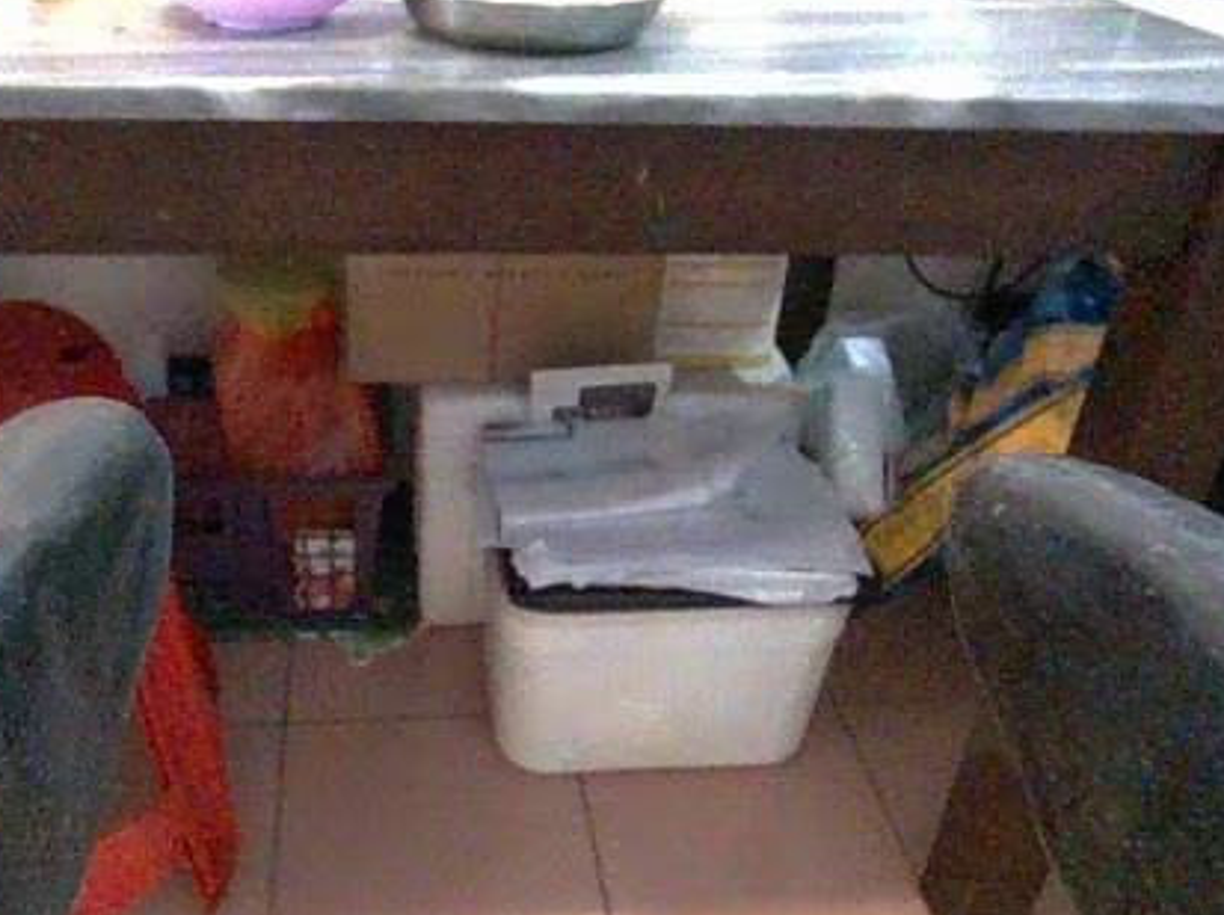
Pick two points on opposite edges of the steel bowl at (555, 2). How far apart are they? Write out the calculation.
Actual size ≈ 12.6 cm
Opposite edges: (407, 2), (659, 2)
Apparent size = 659 - 407 = 252 px
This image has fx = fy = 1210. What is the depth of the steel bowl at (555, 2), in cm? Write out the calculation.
Depth = focal length * actual size / apparent size = 1210 * 12.6 / 252 = 60.5 cm
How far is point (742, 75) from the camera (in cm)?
58.3
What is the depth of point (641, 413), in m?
1.148
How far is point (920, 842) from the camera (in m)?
1.069
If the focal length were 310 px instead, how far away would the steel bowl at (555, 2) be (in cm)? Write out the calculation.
Depth = focal length * actual size / apparent size = 310 * 12.6 / 252 = 15.5 cm
